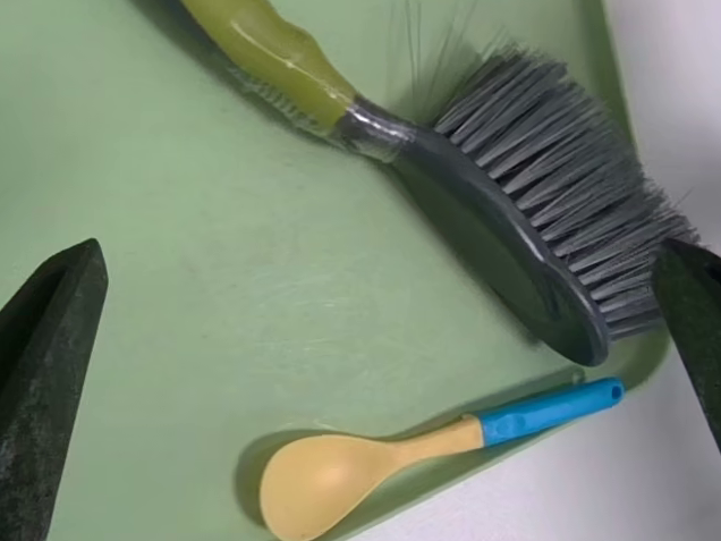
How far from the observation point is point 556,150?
0.301 m

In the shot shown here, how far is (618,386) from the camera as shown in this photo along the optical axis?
35.4cm

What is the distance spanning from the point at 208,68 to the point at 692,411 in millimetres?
304

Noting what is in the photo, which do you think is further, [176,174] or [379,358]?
[379,358]

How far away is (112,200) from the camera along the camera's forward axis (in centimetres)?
26.7

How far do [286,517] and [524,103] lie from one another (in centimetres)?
19.1

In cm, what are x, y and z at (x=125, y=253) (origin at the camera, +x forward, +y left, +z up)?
(26.9, 8.8, 0.6)

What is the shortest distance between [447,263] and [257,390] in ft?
0.335

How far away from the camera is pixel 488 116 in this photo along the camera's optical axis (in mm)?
297

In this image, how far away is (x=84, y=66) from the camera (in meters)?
0.261

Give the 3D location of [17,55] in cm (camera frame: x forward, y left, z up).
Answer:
(25.1, 12.1, 7.6)

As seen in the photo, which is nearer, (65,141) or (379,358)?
(65,141)

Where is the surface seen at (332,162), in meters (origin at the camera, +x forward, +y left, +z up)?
(0.305, 0.012, 0.045)

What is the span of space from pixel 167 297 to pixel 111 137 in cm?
6.3

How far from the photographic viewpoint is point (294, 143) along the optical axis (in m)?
0.297

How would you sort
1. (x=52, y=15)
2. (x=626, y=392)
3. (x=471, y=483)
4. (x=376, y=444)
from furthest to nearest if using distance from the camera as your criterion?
(x=626, y=392)
(x=471, y=483)
(x=376, y=444)
(x=52, y=15)

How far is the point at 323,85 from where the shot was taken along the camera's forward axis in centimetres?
26.7

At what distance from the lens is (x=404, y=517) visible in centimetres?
32.5

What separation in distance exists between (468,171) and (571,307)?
73 mm

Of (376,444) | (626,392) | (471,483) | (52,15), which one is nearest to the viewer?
(52,15)

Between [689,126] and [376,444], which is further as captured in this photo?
[689,126]

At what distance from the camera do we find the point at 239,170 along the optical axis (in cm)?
28.8

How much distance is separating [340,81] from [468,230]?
8.2 cm
